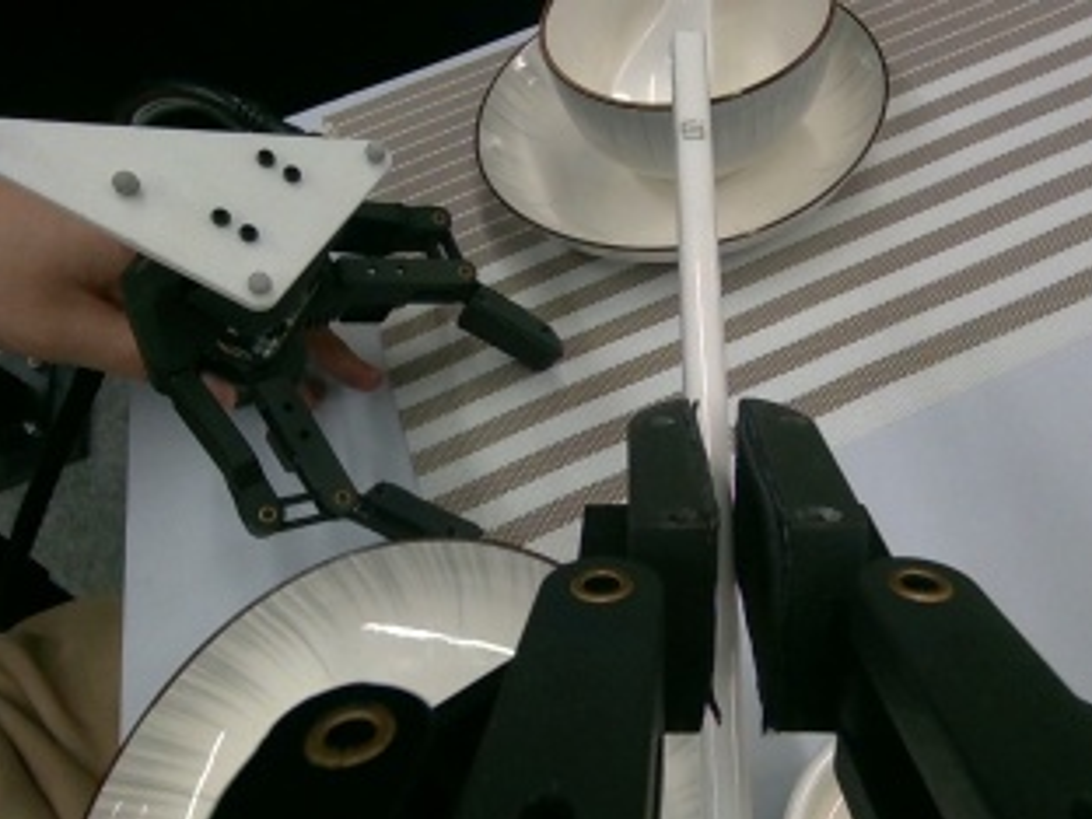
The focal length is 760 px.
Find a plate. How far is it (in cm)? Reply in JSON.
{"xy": [404, 614], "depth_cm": 24.2}
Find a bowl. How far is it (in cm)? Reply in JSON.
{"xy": [607, 36], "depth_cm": 33.3}
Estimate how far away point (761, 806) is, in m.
0.219
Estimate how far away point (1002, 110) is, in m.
0.338
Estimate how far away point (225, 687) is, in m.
0.233
